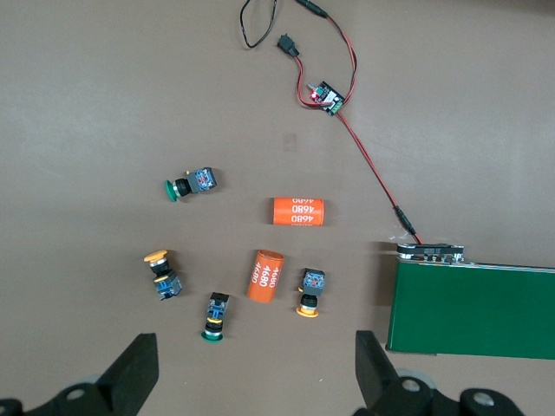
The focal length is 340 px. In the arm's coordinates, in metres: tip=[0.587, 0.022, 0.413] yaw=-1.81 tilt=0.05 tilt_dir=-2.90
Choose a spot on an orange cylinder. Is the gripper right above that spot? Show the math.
Orange cylinder: at (269, 263)
Spot straight below the gripper: (269, 215)
Offset right in the image: about -0.001 m
Offset up in the image: about -0.073 m
Image right, in the arm's axes = (cos(yaw), sin(yaw)) = (cos(-1.81), sin(-1.81)) = (-0.237, -0.972)
Image up, in the arm's axes = (-sin(yaw), cos(yaw)) = (0.972, -0.237)
Move = offset right * image right + offset up * image up = -0.001 * (-0.237, -0.972) + (-0.073) * (0.972, -0.237) = (-0.071, 0.018) m
Goal = tip + move = (0.587, 0.022) + (-0.071, 0.018) = (0.516, 0.040) m
Length of the move = sqrt((-0.071)^2 + 0.018^2) = 0.073 m
Lined up (within 0.02 m)? 0.073 >= 0.02, so no
